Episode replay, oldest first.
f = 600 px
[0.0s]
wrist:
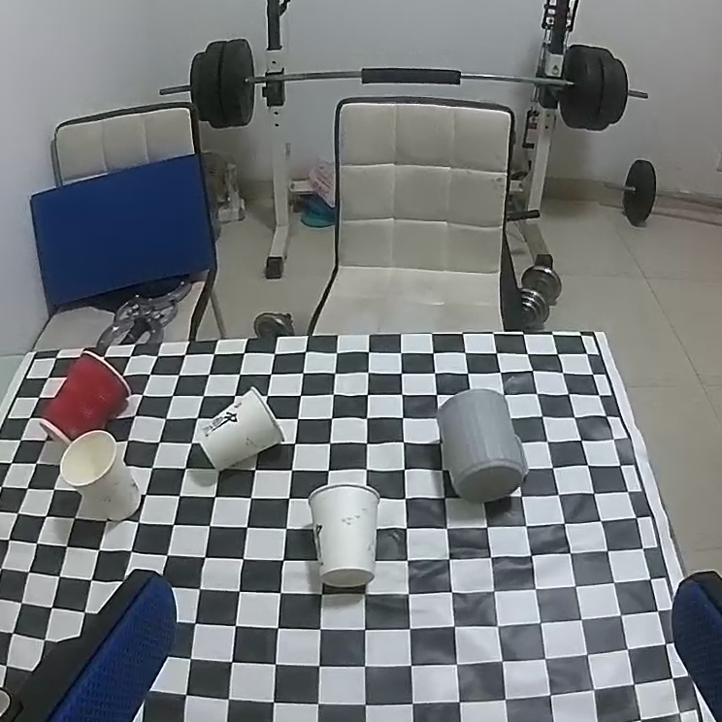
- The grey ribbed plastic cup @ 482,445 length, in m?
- 0.125 metres
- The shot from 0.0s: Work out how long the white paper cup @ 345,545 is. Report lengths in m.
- 0.108 metres
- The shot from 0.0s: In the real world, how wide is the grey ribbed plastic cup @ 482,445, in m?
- 0.083 metres
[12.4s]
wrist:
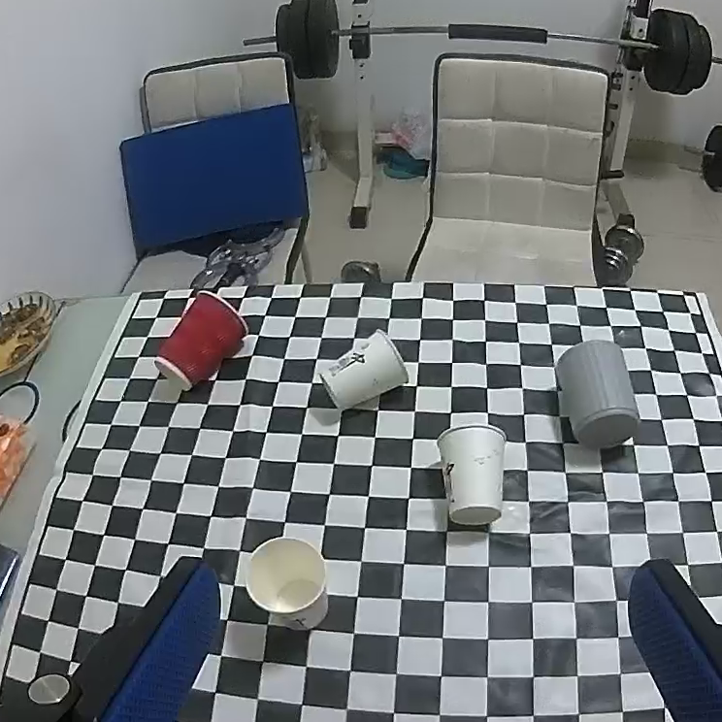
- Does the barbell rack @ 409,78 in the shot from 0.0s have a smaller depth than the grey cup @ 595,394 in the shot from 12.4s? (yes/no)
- No
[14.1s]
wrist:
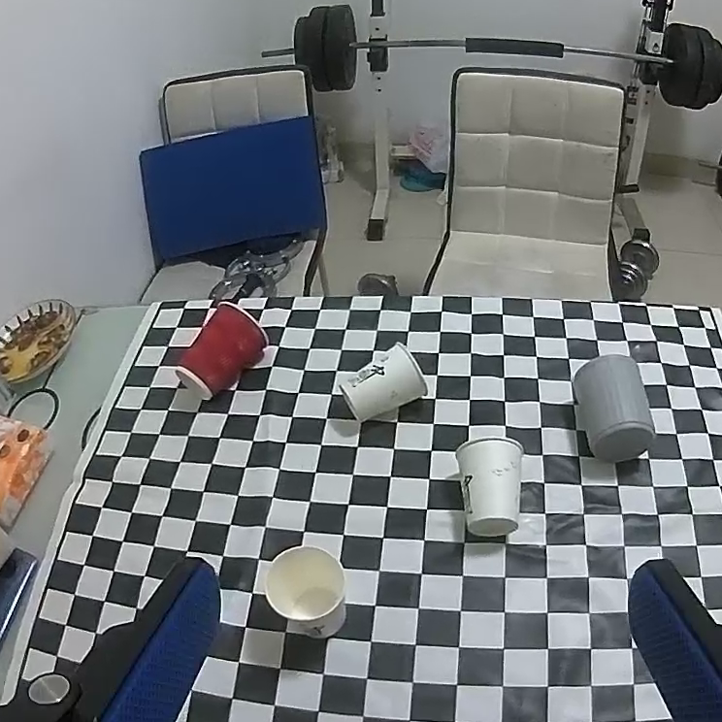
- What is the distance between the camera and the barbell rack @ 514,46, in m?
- 1.764 metres
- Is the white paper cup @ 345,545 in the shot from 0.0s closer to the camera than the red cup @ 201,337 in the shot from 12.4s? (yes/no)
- Yes
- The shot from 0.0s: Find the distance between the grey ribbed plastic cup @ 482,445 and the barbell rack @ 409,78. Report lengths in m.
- 1.651 metres
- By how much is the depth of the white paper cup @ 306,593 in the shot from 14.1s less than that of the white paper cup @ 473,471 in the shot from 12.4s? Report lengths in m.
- 0.080 metres
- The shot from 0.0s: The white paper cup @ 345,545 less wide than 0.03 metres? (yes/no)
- No
